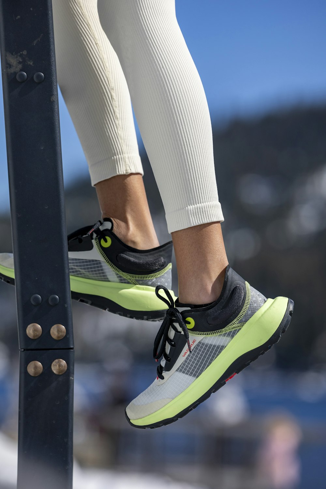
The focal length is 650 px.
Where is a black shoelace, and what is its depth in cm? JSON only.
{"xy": [165, 328], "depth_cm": 94.1}
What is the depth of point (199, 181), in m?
0.859
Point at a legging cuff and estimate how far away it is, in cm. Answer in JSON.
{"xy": [194, 216], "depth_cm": 85.4}
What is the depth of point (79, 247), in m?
1.134
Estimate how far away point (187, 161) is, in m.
0.847
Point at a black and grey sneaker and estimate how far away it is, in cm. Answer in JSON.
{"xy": [206, 348], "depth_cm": 93.0}
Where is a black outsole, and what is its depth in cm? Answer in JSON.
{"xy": [230, 370], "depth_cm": 92.4}
